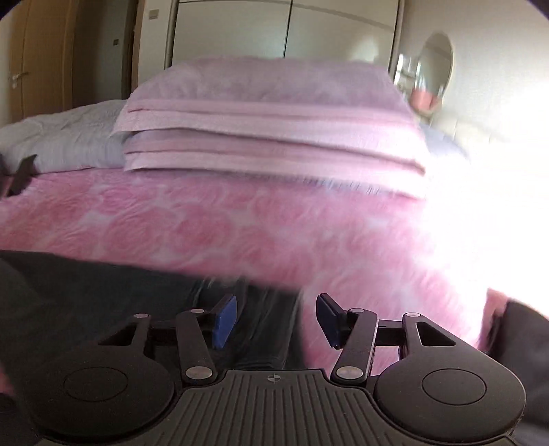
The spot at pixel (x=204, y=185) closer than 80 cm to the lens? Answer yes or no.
Yes
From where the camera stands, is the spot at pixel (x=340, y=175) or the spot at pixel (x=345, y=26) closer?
The spot at pixel (x=340, y=175)
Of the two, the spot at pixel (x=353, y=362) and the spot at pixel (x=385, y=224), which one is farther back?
The spot at pixel (x=385, y=224)
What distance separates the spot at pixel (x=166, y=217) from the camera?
Roughly 41.6 cm
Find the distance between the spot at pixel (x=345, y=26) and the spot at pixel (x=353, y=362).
Roughly 203.9 cm
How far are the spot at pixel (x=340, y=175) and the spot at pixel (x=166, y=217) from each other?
Roughly 37.1 cm
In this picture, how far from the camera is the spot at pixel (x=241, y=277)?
Roughly 33.1 cm
